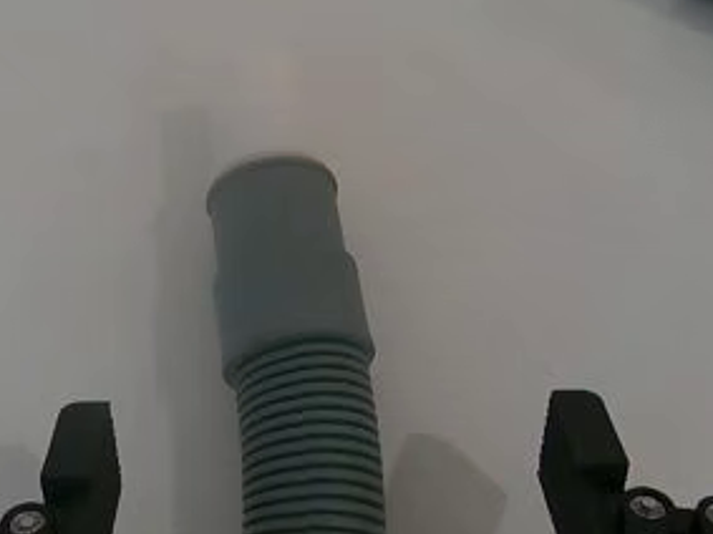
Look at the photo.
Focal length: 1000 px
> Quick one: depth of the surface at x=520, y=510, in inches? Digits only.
7.1
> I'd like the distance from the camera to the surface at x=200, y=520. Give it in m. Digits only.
0.176
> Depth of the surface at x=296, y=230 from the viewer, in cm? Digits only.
17.0
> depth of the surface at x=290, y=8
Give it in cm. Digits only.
23.9
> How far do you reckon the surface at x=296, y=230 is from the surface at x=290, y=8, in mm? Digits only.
88
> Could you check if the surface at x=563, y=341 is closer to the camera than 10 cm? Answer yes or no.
No
